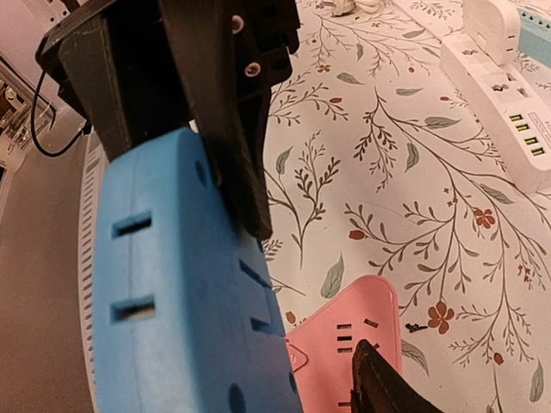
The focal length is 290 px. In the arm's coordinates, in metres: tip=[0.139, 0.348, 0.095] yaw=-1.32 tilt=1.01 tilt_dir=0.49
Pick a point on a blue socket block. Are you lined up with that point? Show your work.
Blue socket block: at (188, 324)
Spot straight below the gripper: (280, 356)
Error right in the picture ≈ 0.016 m (measured in the arm's xy plane; from this camera angle, the point appears left of the landing spot)
Error up in the picture ≈ 0.002 m
Picture right, in the arm's axes = (cos(yaw), sin(yaw)) = (cos(-1.32), sin(-1.32)) = (0.248, -0.969)
Picture up, in the arm's axes = (-sin(yaw), cos(yaw)) = (0.969, 0.248)
Move = error right · picture right + error up · picture up = 0.016 · (0.248, -0.969) + 0.002 · (0.969, 0.248) = (0.006, -0.015) m
Target = tip + move = (0.139, 0.348) + (0.006, -0.015) = (0.145, 0.333) m
Distance to move = √(0.006² + (-0.015)²) = 0.016 m
Lined up (within 0.02 m)? 0.016 < 0.02, so yes
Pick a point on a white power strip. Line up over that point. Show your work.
White power strip: at (515, 118)
Spot straight below the gripper: (280, 356)
Error right in the picture ≈ 0.161 m
Error up in the picture ≈ 0.128 m
Picture right, in the arm's axes = (cos(yaw), sin(yaw)) = (cos(-1.32), sin(-1.32)) = (0.248, -0.969)
Picture up, in the arm's axes = (-sin(yaw), cos(yaw)) = (0.969, 0.248)
Move = error right · picture right + error up · picture up = 0.161 · (0.248, -0.969) + 0.128 · (0.969, 0.248) = (0.164, -0.124) m
Target = tip + move = (0.139, 0.348) + (0.164, -0.124) = (0.303, 0.224) m
Distance to move = √(0.164² + (-0.124)²) = 0.206 m
Lined up before moving (within 0.02 m)? 0.206 ≥ 0.02, so no
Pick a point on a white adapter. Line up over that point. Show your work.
White adapter: at (491, 21)
Spot straight below the gripper: (280, 356)
Error right in the picture ≈ 0.173 m
Error up in the picture ≈ 0.196 m
Picture right, in the arm's axes = (cos(yaw), sin(yaw)) = (cos(-1.32), sin(-1.32)) = (0.248, -0.969)
Picture up, in the arm's axes = (-sin(yaw), cos(yaw)) = (0.969, 0.248)
Move = error right · picture right + error up · picture up = 0.173 · (0.248, -0.969) + 0.196 · (0.969, 0.248) = (0.233, -0.119) m
Target = tip + move = (0.139, 0.348) + (0.233, -0.119) = (0.372, 0.229) m
Distance to move = √(0.233² + (-0.119)²) = 0.262 m
Lined up before moving (within 0.02 m)? 0.262 ≥ 0.02, so no
